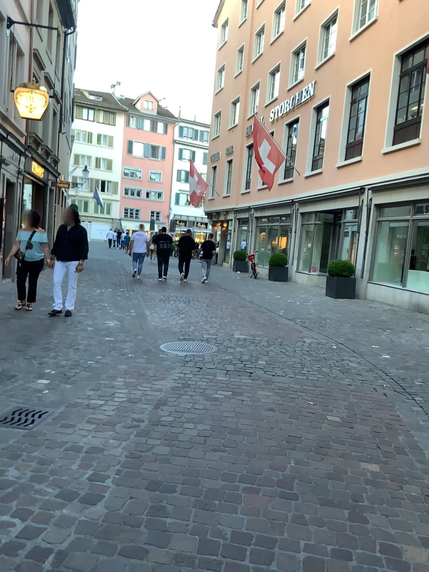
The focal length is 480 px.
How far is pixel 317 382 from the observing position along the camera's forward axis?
15.1 ft

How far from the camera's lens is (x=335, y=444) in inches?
124

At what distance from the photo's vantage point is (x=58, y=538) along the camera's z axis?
1.95 m

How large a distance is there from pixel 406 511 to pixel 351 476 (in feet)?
1.23

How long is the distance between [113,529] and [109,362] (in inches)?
108

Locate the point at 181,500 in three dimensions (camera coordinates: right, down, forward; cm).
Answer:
(-16, 106, 230)

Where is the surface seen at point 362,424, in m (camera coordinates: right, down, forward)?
(1.11, 1.09, 3.58)

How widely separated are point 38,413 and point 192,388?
1313mm

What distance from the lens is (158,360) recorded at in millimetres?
4945

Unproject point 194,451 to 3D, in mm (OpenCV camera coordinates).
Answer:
(-115, 1029, 2859)

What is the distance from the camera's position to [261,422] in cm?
343

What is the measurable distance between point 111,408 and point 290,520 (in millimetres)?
1681

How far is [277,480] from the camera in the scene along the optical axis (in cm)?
258

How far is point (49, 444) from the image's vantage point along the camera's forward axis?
280 centimetres

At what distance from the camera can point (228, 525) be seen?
2.13 m

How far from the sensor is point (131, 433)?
120 inches
